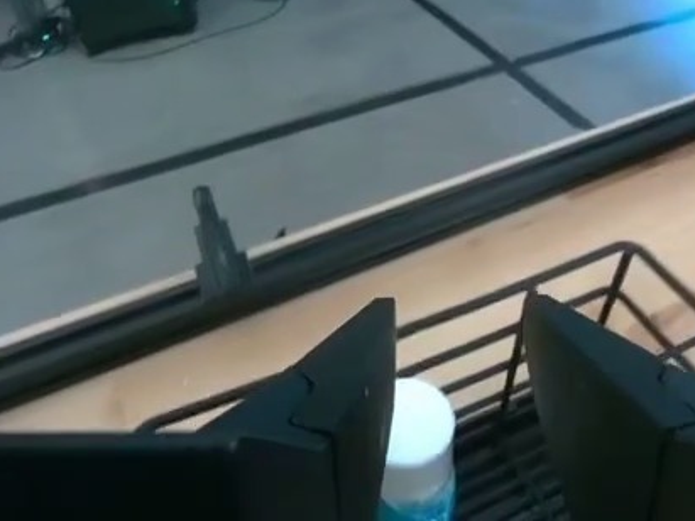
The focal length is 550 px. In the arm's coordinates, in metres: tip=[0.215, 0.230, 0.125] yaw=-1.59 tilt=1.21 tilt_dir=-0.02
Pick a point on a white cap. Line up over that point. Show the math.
White cap: pixel (421, 427)
Where the gripper would land: (458, 406)
Offset right in the image ≈ -0.008 m
Offset up in the image ≈ -0.005 m
Image right, in the arm's axes = (cos(yaw), sin(yaw)) = (cos(-1.59), sin(-1.59)) = (-0.019, -1.000)
Image up, in the arm's axes = (-sin(yaw), cos(yaw)) = (1.000, -0.019)
Move = offset right × image right + offset up × image up = -0.008 × (-0.019, -1.000) + (-0.005) × (1.000, -0.019) = (-0.005, 0.008) m
Goal = tip + move = (0.215, 0.230) + (-0.005, 0.008) = (0.210, 0.238) m
Length of the move = √((-0.005)² + 0.008²) = 0.009 m
Lined up to begin with (within 0.02 m)? 0.009 < 0.02, so yes
